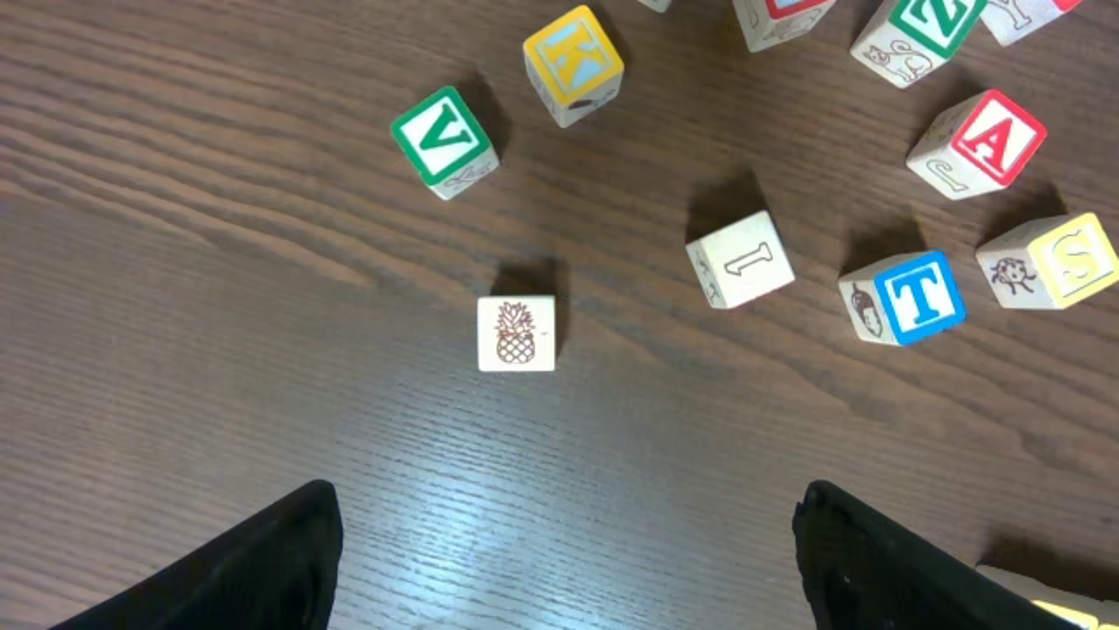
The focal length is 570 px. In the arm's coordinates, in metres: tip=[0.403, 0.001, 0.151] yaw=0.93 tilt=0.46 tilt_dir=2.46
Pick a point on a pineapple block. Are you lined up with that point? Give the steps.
Pineapple block: at (514, 315)
Spot straight below the gripper: (553, 391)
Gap right in the image ~ -0.016 m
Gap up in the image ~ 0.034 m
Image right, in the arm's axes = (cos(yaw), sin(yaw)) = (cos(0.93), sin(0.93)) = (0.598, 0.802)
Image up, in the arm's axes = (-sin(yaw), cos(yaw)) = (-0.802, 0.598)
Move = gap right * image right + gap up * image up = -0.016 * (0.598, 0.802) + 0.034 * (-0.802, 0.598) = (-0.037, 0.007) m
Goal = tip + move = (0.403, 0.001) + (-0.037, 0.007) = (0.366, 0.008) m
Distance to move = sqrt((-0.037)**2 + 0.007**2) = 0.038 m
Lined up (within 0.02 m)? 0.038 >= 0.02, so no
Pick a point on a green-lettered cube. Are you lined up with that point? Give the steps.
Green-lettered cube: at (441, 137)
Spot straight below the gripper: (553, 391)
Gap right in the image ~ -0.045 m
Gap up in the image ~ 0.104 m
Image right, in the arm's axes = (cos(yaw), sin(yaw)) = (cos(0.93), sin(0.93)) = (0.598, 0.802)
Image up, in the arm's axes = (-sin(yaw), cos(yaw)) = (-0.802, 0.598)
Move = gap right * image right + gap up * image up = -0.045 * (0.598, 0.802) + 0.104 * (-0.802, 0.598) = (-0.110, 0.026) m
Goal = tip + move = (0.403, 0.001) + (-0.110, 0.026) = (0.293, 0.027) m
Distance to move = sqrt((-0.110)**2 + 0.026**2) = 0.113 m
Lined up (within 0.02 m)? 0.113 >= 0.02, so no
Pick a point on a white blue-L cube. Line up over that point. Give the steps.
White blue-L cube: at (903, 300)
Spot straight below the gripper: (553, 391)
Gap right in the image ~ 0.138 m
Gap up in the image ~ 0.041 m
Image right, in the arm's axes = (cos(yaw), sin(yaw)) = (cos(0.93), sin(0.93)) = (0.598, 0.802)
Image up, in the arm's axes = (-sin(yaw), cos(yaw)) = (-0.802, 0.598)
Move = gap right * image right + gap up * image up = 0.138 * (0.598, 0.802) + 0.041 * (-0.802, 0.598) = (0.050, 0.135) m
Goal = tip + move = (0.403, 0.001) + (0.050, 0.135) = (0.453, 0.136) m
Distance to move = sqrt(0.050**2 + 0.135**2) = 0.144 m
Lined up already (within 0.02 m)? 0.144 >= 0.02, so no
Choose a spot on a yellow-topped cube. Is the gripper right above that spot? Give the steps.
Yellow-topped cube: at (572, 60)
Spot straight below the gripper: (553, 391)
Gap right in the image ~ 0.007 m
Gap up in the image ~ 0.133 m
Image right, in the arm's axes = (cos(yaw), sin(yaw)) = (cos(0.93), sin(0.93)) = (0.598, 0.802)
Image up, in the arm's axes = (-sin(yaw), cos(yaw)) = (-0.802, 0.598)
Move = gap right * image right + gap up * image up = 0.007 * (0.598, 0.802) + 0.133 * (-0.802, 0.598) = (-0.102, 0.085) m
Goal = tip + move = (0.403, 0.001) + (-0.102, 0.085) = (0.301, 0.086) m
Distance to move = sqrt((-0.102)**2 + 0.085**2) = 0.133 m
Lined up (within 0.02 m)? 0.133 >= 0.02, so no
